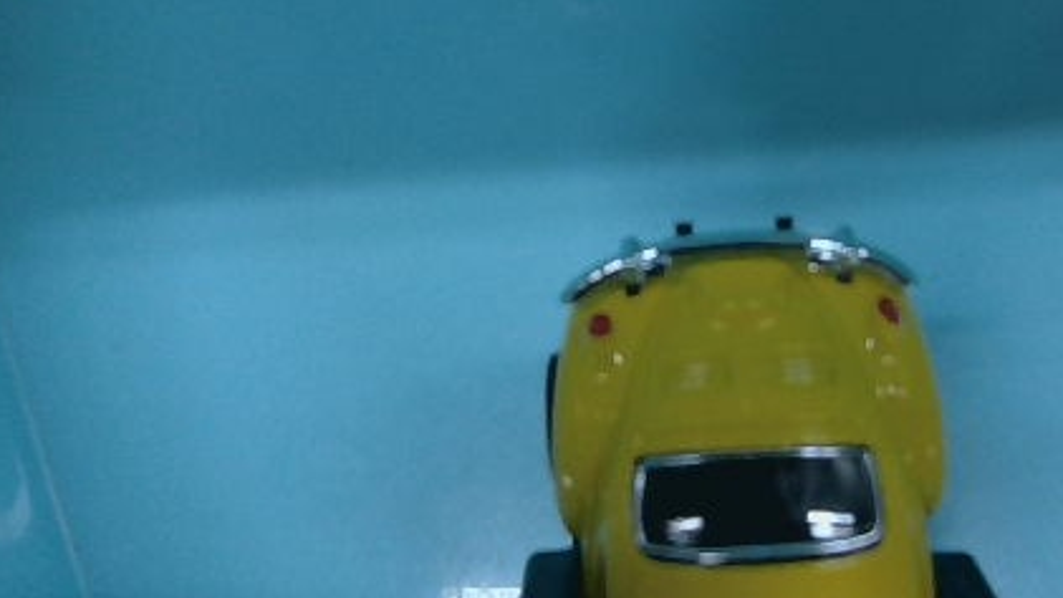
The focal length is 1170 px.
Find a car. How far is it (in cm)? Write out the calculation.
Location: (746, 437)
Endpoints: (561, 510), (932, 510)
Span in pixels = 932 − 561 = 371 px
True span ≈ 4.2 cm
Depth = focal length × true span / span in pixels = 1170 × 4.2 / 371 = 13.2 cm
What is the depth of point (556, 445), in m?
0.138
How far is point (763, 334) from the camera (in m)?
0.131
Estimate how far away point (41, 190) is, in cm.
21.0
